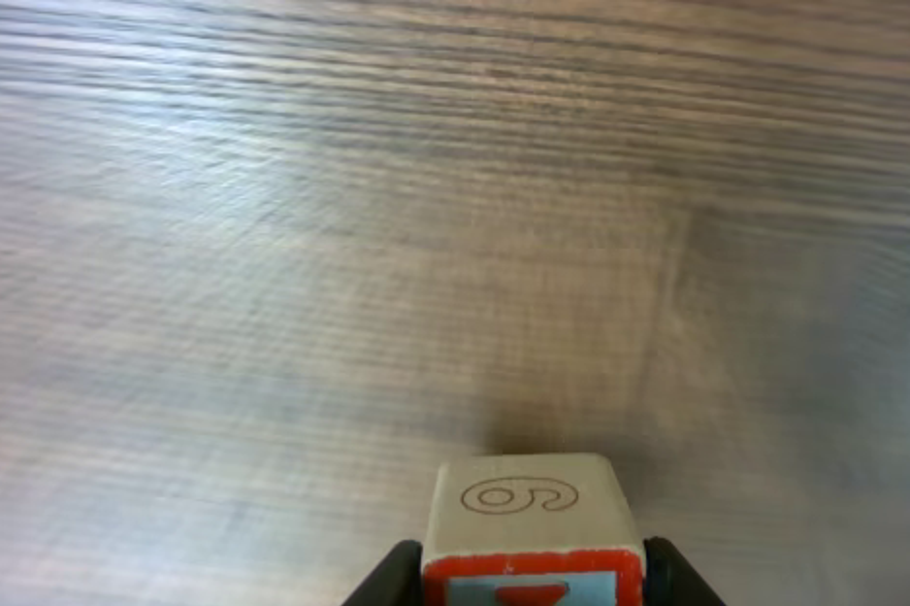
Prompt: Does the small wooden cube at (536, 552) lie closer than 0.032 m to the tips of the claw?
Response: yep

